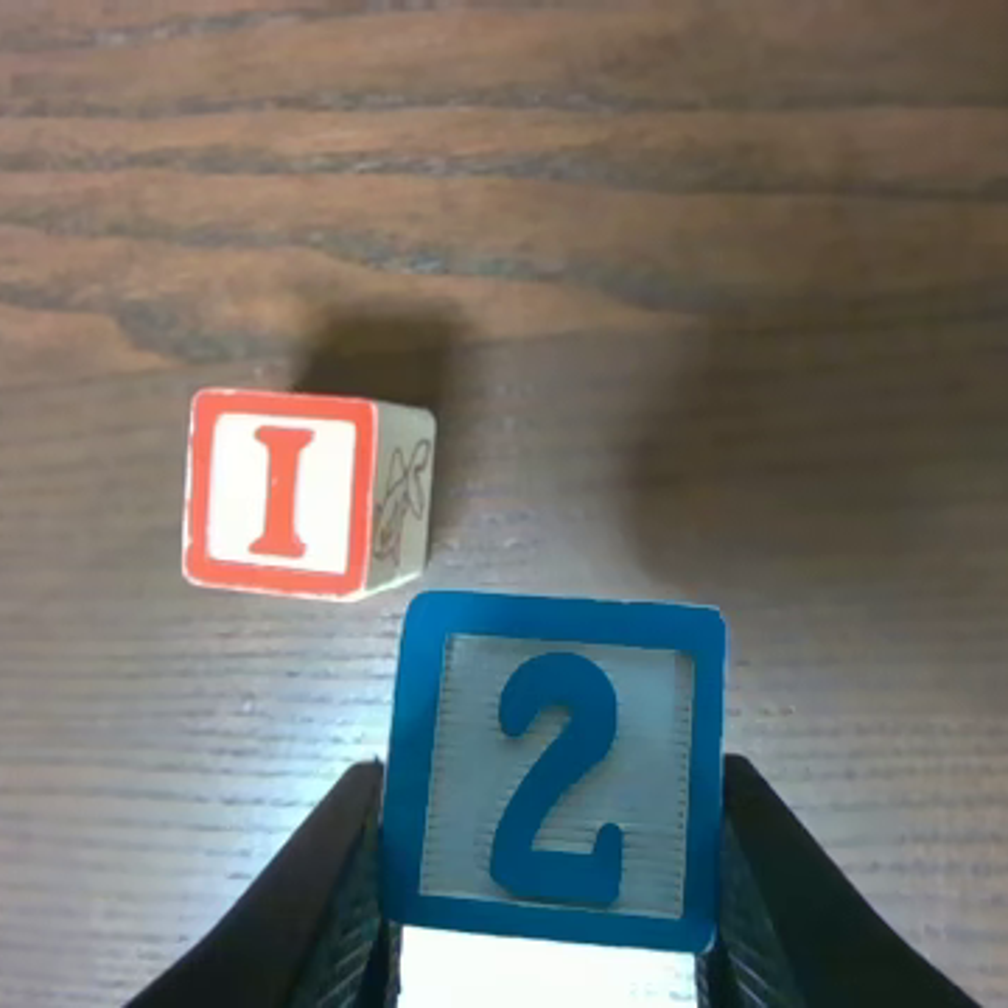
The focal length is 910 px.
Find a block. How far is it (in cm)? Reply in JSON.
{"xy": [550, 824], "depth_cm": 7.9}
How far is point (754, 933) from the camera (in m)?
0.07
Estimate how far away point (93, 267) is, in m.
0.17
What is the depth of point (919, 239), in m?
0.15
